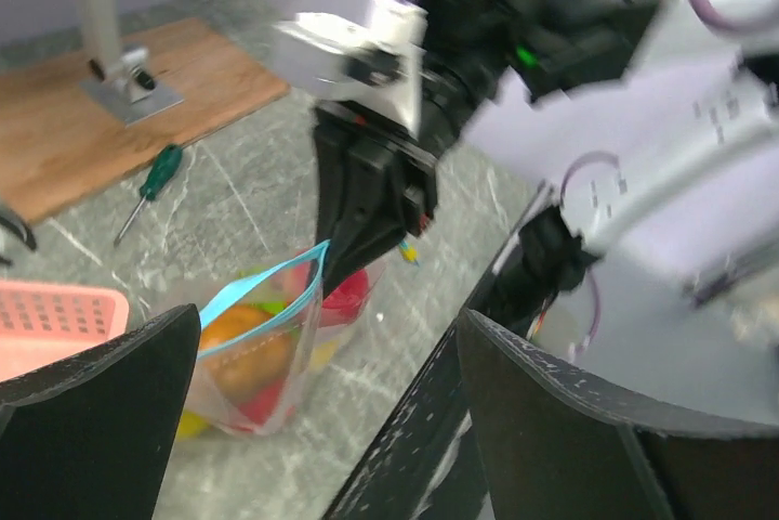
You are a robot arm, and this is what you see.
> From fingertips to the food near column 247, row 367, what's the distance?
6.7 in
